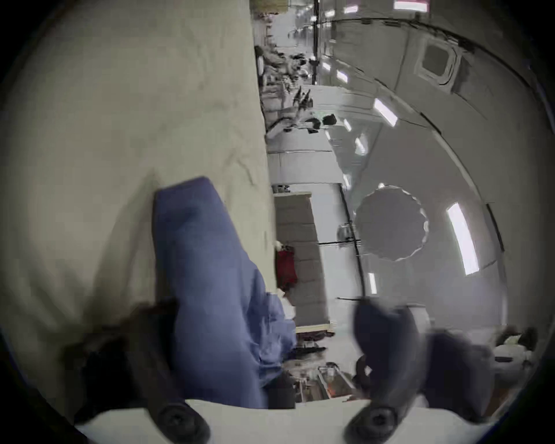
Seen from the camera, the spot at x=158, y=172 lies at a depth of 7.1cm.
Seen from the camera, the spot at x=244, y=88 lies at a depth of 30.6cm.
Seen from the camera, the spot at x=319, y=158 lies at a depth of 335.8cm.
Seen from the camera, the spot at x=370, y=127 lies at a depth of 616.1cm.
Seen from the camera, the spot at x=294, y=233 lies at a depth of 132.6cm.
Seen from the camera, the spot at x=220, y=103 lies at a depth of 16.0cm.
